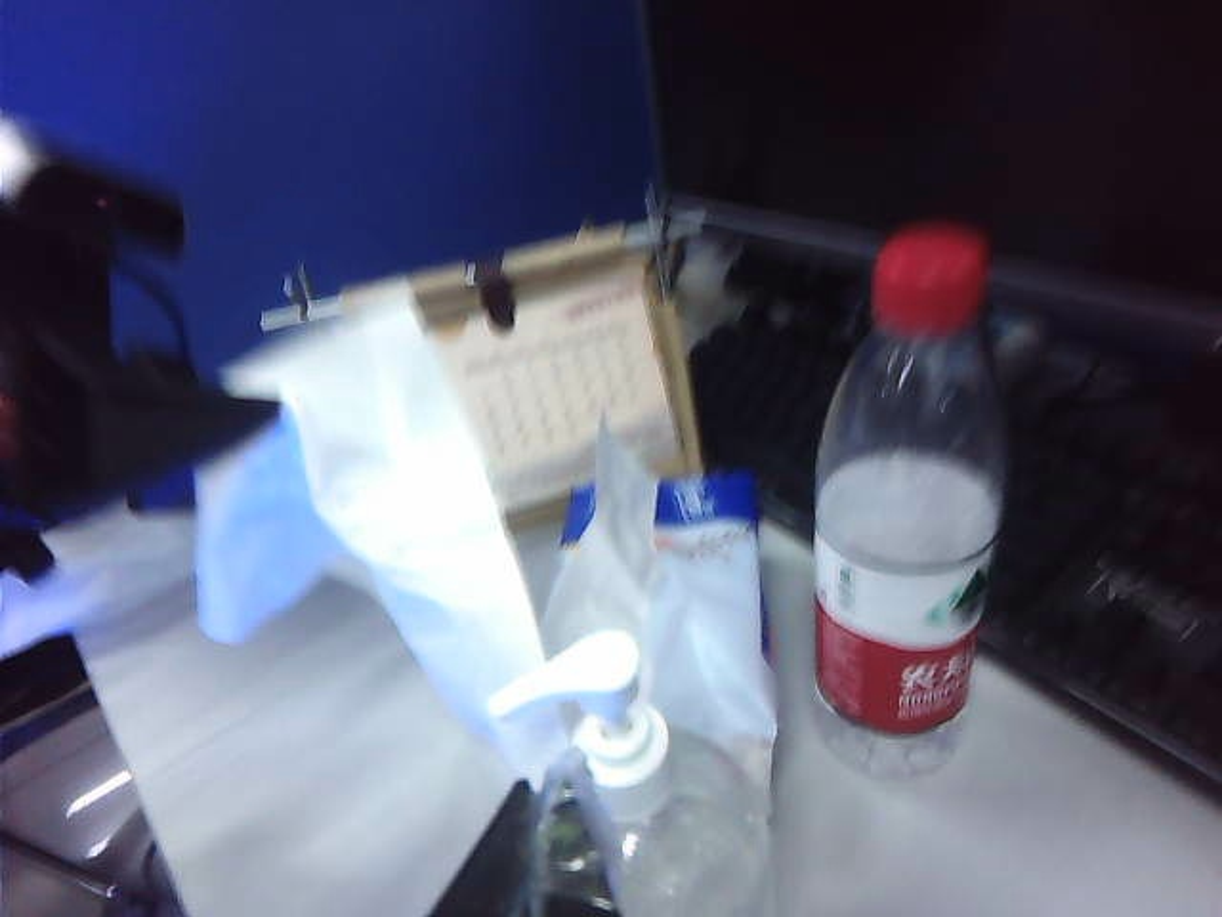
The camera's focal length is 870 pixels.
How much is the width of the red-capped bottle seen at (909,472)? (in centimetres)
6.1 centimetres

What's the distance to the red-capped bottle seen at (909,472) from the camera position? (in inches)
11.0 inches

